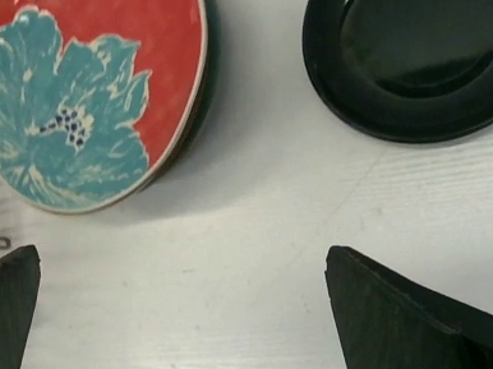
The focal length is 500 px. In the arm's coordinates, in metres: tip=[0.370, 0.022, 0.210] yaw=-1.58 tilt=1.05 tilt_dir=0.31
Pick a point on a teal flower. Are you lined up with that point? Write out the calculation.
Teal flower: at (59, 107)
Spot straight below the gripper: (337, 251)
Error right in the image: about -0.187 m
Error up in the image: about 0.110 m
Image right, in the arm's axes = (cos(yaw), sin(yaw)) = (cos(-1.58), sin(-1.58)) = (-0.009, -1.000)
Image up, in the arm's axes = (-sin(yaw), cos(yaw)) = (1.000, -0.009)
Move = error right * image right + error up * image up = -0.187 * (-0.009, -1.000) + 0.110 * (1.000, -0.009) = (0.112, 0.186) m
Goal = tip + move = (0.370, 0.022) + (0.112, 0.186) = (0.482, 0.208) m
Length of the move = sqrt(0.112^2 + 0.186^2) = 0.217 m
Lined up (within 0.02 m)? 0.217 >= 0.02, so no
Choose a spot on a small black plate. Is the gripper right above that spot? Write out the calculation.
Small black plate: at (439, 15)
Spot straight below the gripper: (337, 251)
Error right in the image: about 0.075 m
Error up in the image: about 0.145 m
Image right, in the arm's axes = (cos(yaw), sin(yaw)) = (cos(-1.58), sin(-1.58)) = (-0.009, -1.000)
Image up, in the arm's axes = (-sin(yaw), cos(yaw)) = (1.000, -0.009)
Move = error right * image right + error up * image up = 0.075 * (-0.009, -1.000) + 0.145 * (1.000, -0.009) = (0.144, -0.076) m
Goal = tip + move = (0.370, 0.022) + (0.144, -0.076) = (0.514, -0.054) m
Length of the move = sqrt(0.144^2 + (-0.076)^2) = 0.163 m
Lined up (within 0.02 m)? 0.163 >= 0.02, so no
